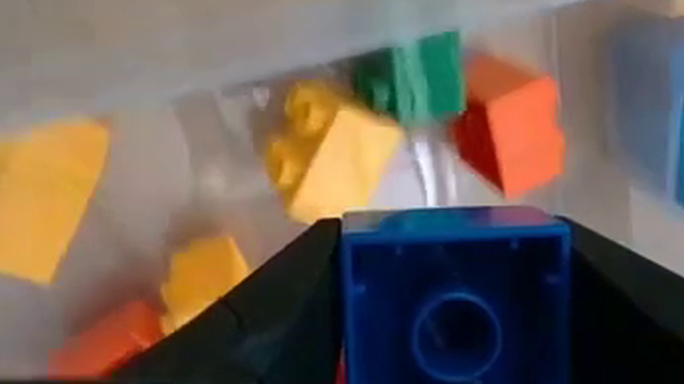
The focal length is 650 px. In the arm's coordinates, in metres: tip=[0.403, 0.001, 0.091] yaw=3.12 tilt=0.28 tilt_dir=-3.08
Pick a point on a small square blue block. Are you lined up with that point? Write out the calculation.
Small square blue block: pixel (451, 270)
Spot straight below the gripper: (438, 261)
Offset right in the picture ≈ -0.004 m
Offset up in the picture ≈ 0.008 m
Picture right, in the arm's axes = (cos(yaw), sin(yaw)) = (cos(3.12), sin(3.12)) = (-1.000, 0.022)
Picture up, in the arm's axes = (-sin(yaw), cos(yaw)) = (-0.022, -1.000)
Move = offset right * picture right + offset up * picture up = -0.004 * (-1.000, 0.022) + 0.008 * (-0.022, -1.000) = (0.004, -0.008) m
Goal = tip + move = (0.403, 0.001) + (0.004, -0.008) = (0.407, -0.007) m
Length of the move = sqrt(0.004^2 + (-0.008)^2) = 0.009 m
Lined up (within 0.02 m)? 0.009 < 0.02, so yes
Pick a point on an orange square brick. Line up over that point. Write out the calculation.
Orange square brick: pixel (509, 137)
Spot straight below the gripper: (438, 261)
Offset right in the picture ≈ 0.046 m
Offset up in the picture ≈ -0.003 m
Picture right, in the arm's axes = (cos(yaw), sin(yaw)) = (cos(3.12), sin(3.12)) = (-1.000, 0.022)
Picture up, in the arm's axes = (-sin(yaw), cos(yaw)) = (-0.022, -1.000)
Move = offset right * picture right + offset up * picture up = 0.046 * (-1.000, 0.022) + (-0.003) * (-0.022, -1.000) = (-0.046, 0.004) m
Goal = tip + move = (0.403, 0.001) + (-0.046, 0.004) = (0.357, 0.005) m
Length of the move = sqrt((-0.046)^2 + 0.004^2) = 0.046 m
Lined up to begin with (within 0.02 m)? 0.046 >= 0.02, so no
